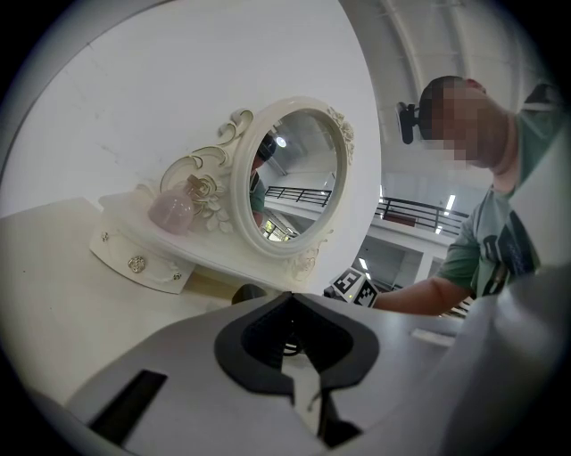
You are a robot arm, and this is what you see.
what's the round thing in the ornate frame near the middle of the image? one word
Mirror
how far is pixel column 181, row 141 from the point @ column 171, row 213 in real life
It's about 16.7 centimetres.
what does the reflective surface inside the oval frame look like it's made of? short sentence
It looks like it's made of glass.
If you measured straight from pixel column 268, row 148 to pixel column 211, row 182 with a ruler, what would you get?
Straight line: 20.5 centimetres.
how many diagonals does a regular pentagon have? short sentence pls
A regular pentagon has five diagonals.
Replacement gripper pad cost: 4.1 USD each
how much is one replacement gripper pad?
4.1 USD each
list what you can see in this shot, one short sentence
An ornate white vanity mirror, a pink rounded object, a black gripper, a person in a green top and a railing in the background.
